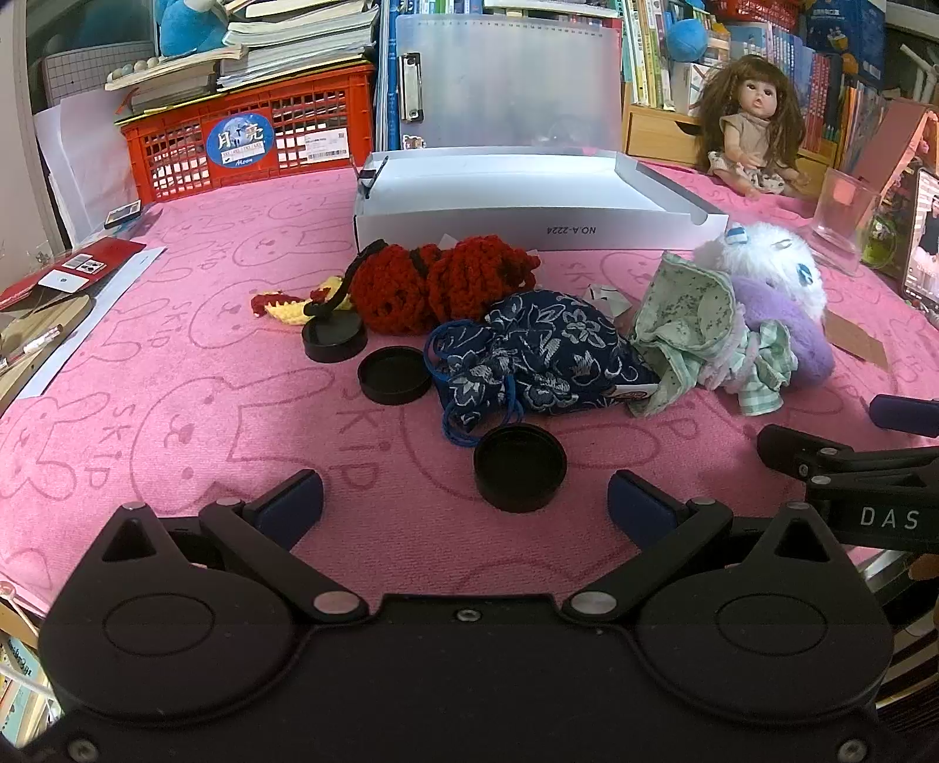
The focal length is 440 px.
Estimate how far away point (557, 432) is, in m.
0.18
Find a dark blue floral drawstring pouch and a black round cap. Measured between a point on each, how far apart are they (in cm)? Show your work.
Dark blue floral drawstring pouch: at (543, 353), depth ≈ 16.8 cm
Black round cap: at (520, 462), depth ≈ 15.7 cm
Gap across the image ≈ 4.1 cm
Depth gap = 16.8 - 15.7 = 1.1 cm
Straight-line distance = sqrt(gap across the image^2 + depth gap^2) = sqrt(4.1^2 + 1.1^2) = 4.2 cm
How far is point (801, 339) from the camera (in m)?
0.17
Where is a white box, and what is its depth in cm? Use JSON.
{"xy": [585, 210], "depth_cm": 29.2}
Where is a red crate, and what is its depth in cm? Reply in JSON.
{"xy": [171, 165], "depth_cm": 48.5}
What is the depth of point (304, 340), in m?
0.21
